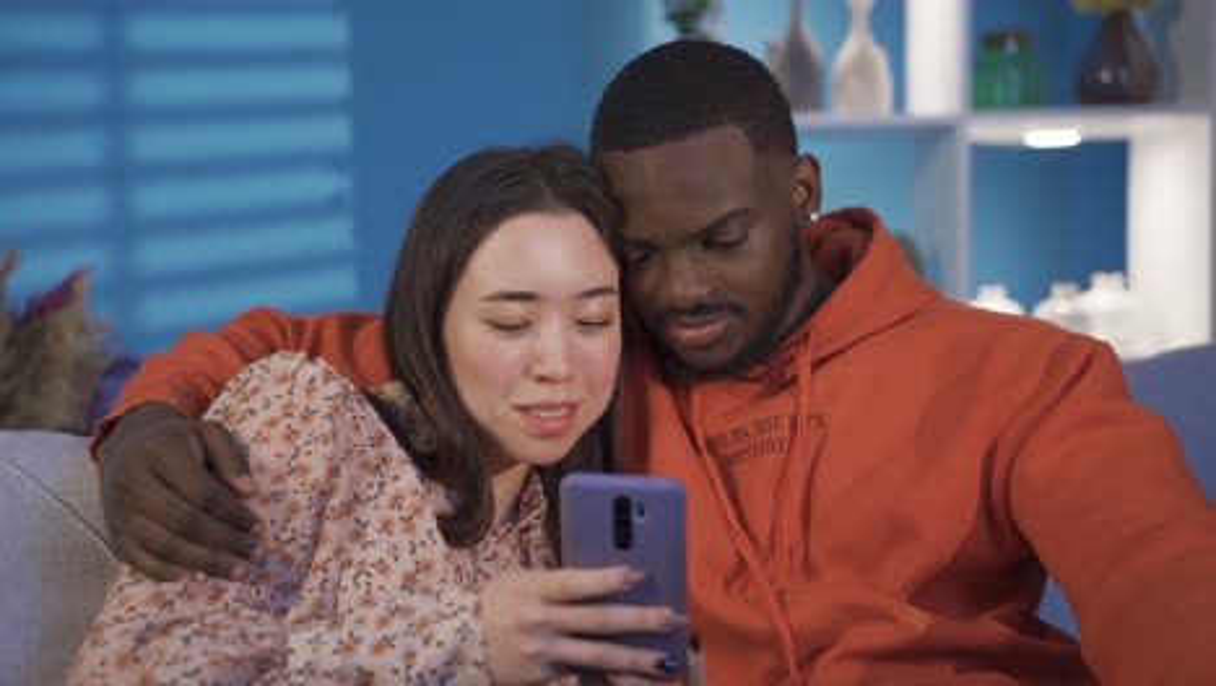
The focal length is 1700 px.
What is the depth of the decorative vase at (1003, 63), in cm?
373.6
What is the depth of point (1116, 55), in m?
3.68
